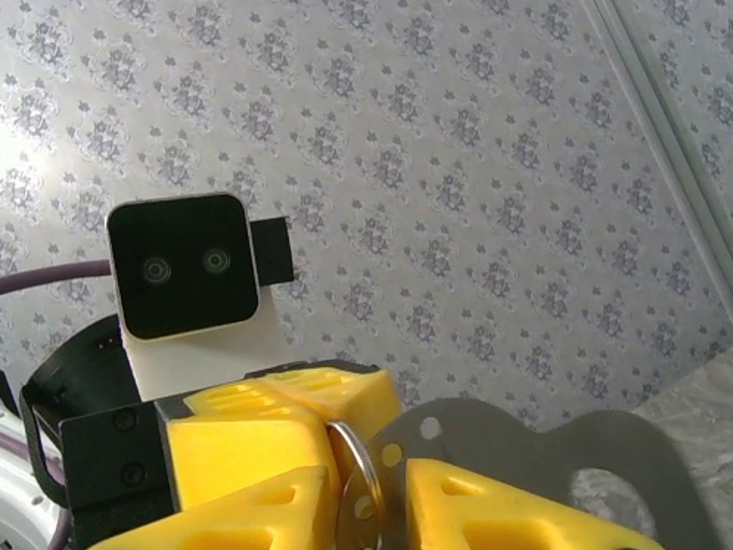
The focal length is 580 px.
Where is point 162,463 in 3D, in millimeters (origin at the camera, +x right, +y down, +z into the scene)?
(-56, 52, 158)

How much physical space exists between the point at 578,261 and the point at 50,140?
68.8 centimetres

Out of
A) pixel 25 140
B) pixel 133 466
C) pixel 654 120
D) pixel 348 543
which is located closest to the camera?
pixel 348 543

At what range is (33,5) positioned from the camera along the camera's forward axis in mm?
667

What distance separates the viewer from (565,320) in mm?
785

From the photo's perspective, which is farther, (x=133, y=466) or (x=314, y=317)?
(x=314, y=317)

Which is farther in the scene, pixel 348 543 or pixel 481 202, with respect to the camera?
pixel 481 202

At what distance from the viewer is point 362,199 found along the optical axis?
73.6 centimetres

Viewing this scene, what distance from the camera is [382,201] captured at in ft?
2.427

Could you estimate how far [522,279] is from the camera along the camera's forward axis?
30.43 inches

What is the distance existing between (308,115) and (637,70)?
0.438 m

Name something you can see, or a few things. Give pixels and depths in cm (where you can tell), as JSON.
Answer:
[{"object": "grey perforated plate", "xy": [478, 434], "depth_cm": 10.7}, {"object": "keyring", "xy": [356, 444]}]

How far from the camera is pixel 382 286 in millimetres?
746

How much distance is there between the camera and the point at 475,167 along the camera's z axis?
2.476 feet

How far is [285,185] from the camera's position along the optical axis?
0.721m

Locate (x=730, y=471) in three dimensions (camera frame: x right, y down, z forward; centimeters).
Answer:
(35.7, 19.2, 56.3)

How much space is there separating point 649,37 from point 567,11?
0.110 metres

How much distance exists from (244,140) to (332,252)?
177 mm
